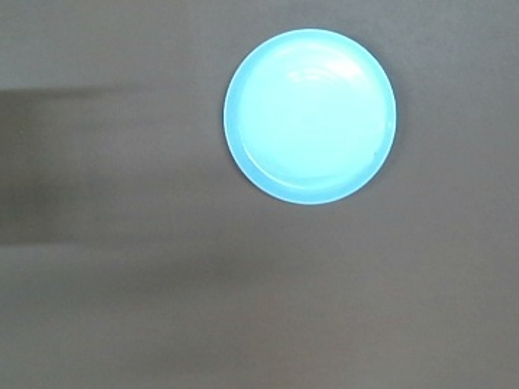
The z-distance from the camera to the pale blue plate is 61 centimetres.
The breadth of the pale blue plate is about 19 centimetres.
